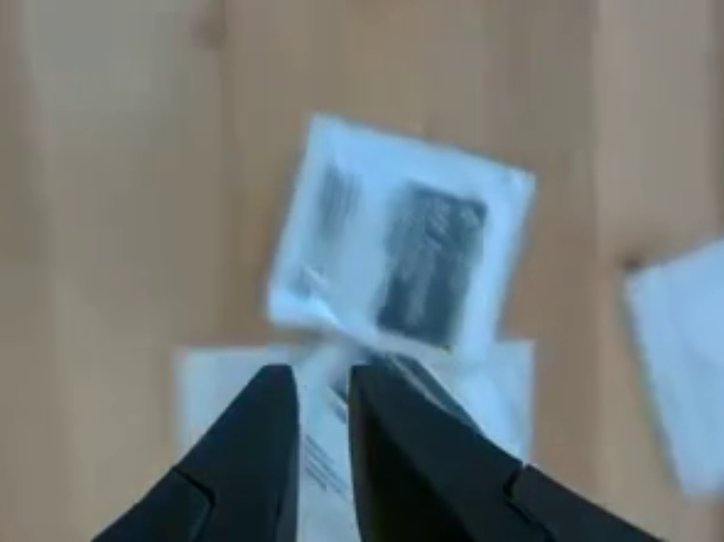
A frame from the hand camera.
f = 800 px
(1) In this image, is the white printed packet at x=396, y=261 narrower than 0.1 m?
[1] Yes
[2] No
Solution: [1] Yes
